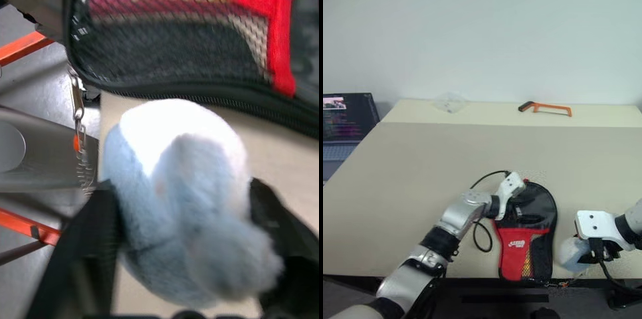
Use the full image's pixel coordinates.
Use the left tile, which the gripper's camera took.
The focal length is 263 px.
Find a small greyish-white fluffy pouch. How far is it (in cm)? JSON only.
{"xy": [179, 193], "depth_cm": 6.9}
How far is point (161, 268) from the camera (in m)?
0.073
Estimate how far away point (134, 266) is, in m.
0.080
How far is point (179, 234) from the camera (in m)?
0.069
